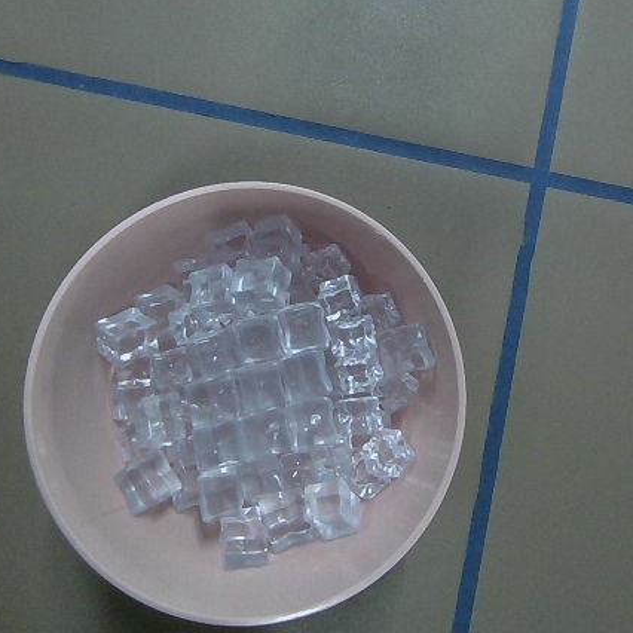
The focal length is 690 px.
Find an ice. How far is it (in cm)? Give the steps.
Pixel: (335, 513)
Endpoints: (326, 481), (340, 535)
Apparent span = sqrt((340 - 326)^2 + (535 - 481)^2) = 56 px
Actual span ≈ 2.8 cm
Depth = focal length * actual span / apparent span = 690 * 2.8 / 56 = 34.5 cm
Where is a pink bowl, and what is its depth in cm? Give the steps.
Pixel: (159, 557)
Endpoints: (24, 404), (464, 404)
Apparent span = 464 - 24 = 440 px
Actual span ≈ 20.1 cm
Depth = focal length * actual span / apparent span = 690 * 20.1 / 440 = 31.5 cm
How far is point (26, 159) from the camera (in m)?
0.418
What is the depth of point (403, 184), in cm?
42.8
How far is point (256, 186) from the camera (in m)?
0.330
